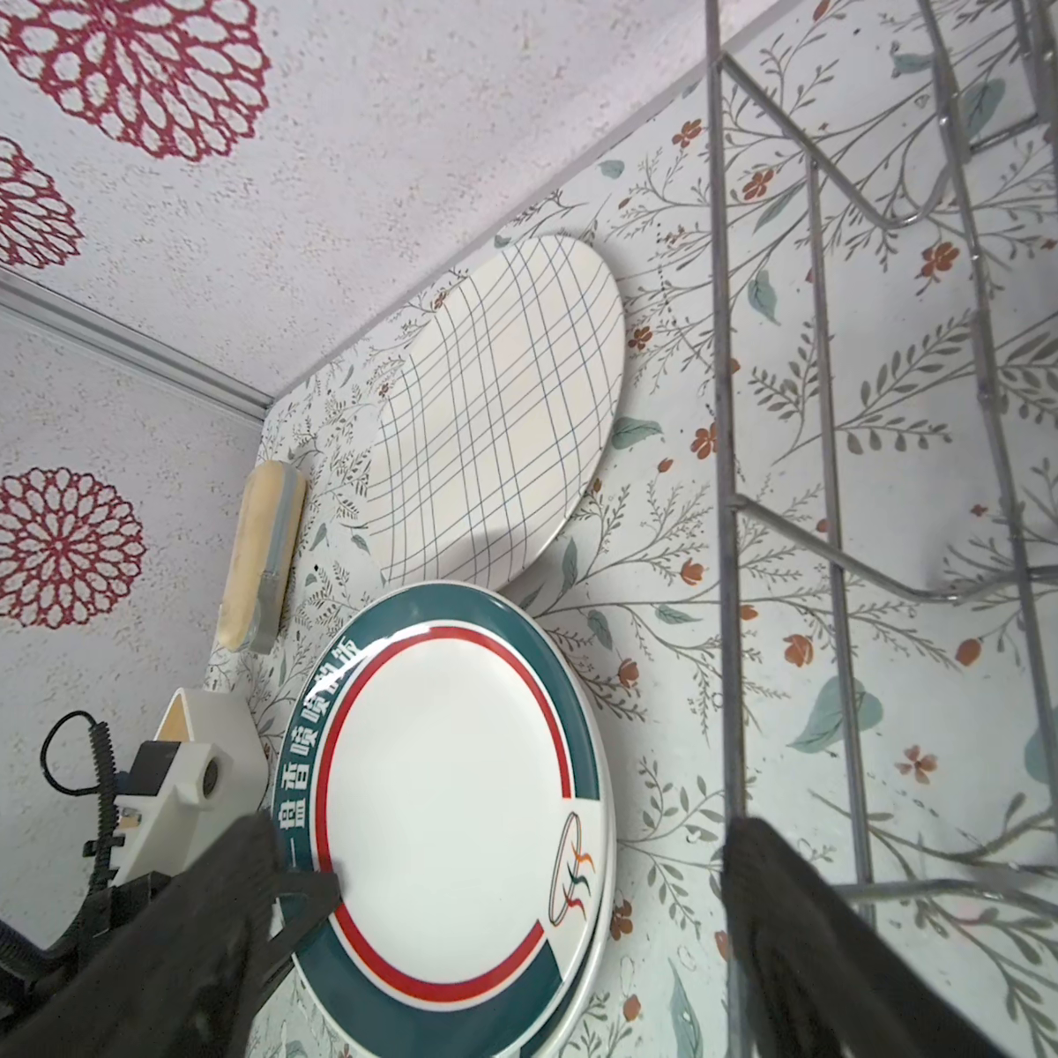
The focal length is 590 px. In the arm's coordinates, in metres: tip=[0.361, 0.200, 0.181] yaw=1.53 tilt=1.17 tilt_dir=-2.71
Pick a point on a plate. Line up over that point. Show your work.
Plate: at (499, 406)
Where the gripper would land: (877, 863)
Offset right in the picture ≈ -0.166 m
Offset up in the picture ≈ 0.262 m
Picture right, in the arm's axes = (cos(yaw), sin(yaw)) = (cos(1.53), sin(1.53)) = (0.041, 0.999)
Picture up, in the arm's axes = (-sin(yaw), cos(yaw)) = (-0.999, 0.041)
Move = offset right · picture right + offset up · picture up = -0.166 · (0.041, 0.999) + 0.262 · (-0.999, 0.041) = (-0.269, -0.155) m
Target = tip + move = (0.361, 0.200) + (-0.269, -0.155) = (0.092, 0.045) m
Length of the move = √((-0.269)² + (-0.155)²) = 0.310 m
Lined up already (within 0.02 m)? 0.310 ≥ 0.02, so no
